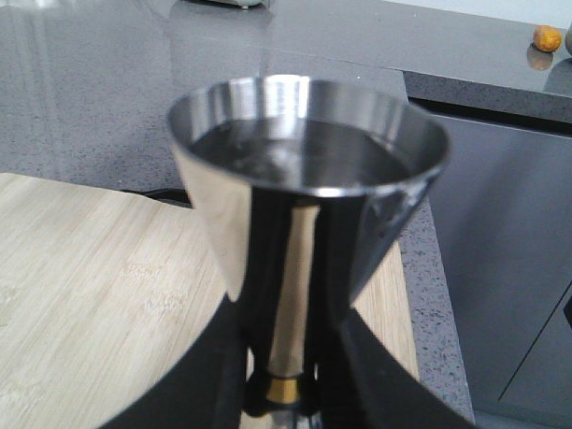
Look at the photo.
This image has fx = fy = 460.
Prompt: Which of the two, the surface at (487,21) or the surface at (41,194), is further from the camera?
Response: That would be the surface at (487,21).

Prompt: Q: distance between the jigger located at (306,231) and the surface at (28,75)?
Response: My estimate is 55.4 cm.

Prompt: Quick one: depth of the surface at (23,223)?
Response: Approximately 28.0 cm.

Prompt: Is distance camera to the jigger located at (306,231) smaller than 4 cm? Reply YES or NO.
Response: NO

